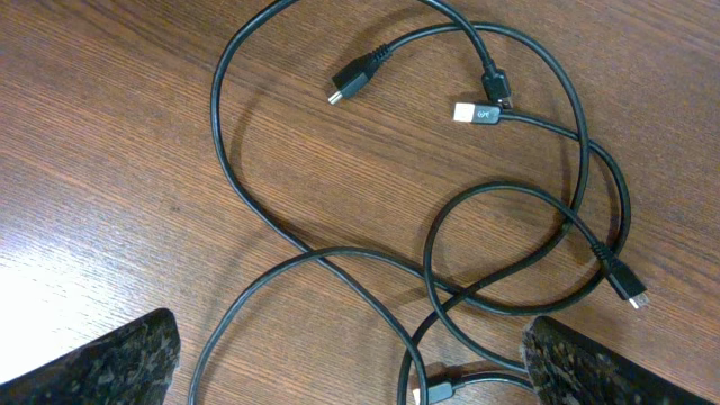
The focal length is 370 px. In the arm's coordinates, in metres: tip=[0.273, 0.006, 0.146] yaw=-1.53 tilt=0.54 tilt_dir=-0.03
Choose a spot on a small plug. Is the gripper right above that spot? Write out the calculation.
Small plug: at (351, 79)
Where the gripper would land: (348, 271)
Error right in the picture ≈ 0.000 m
Error up in the picture ≈ 0.126 m
Picture right, in the arm's axes = (cos(yaw), sin(yaw)) = (cos(-1.53), sin(-1.53)) = (0.041, -0.999)
Picture up, in the arm's axes = (-sin(yaw), cos(yaw)) = (0.999, 0.041)
Move = error right × picture right + error up × picture up = 0.000 × (0.041, -0.999) + 0.126 × (0.999, 0.041) = (0.126, 0.005) m
Goal = tip + move = (0.273, 0.006) + (0.126, 0.005) = (0.399, 0.011) m
Length of the move = √(0.126² + 0.005²) = 0.126 m
Lined up (within 0.02 m)? 0.126 ≥ 0.02, so no
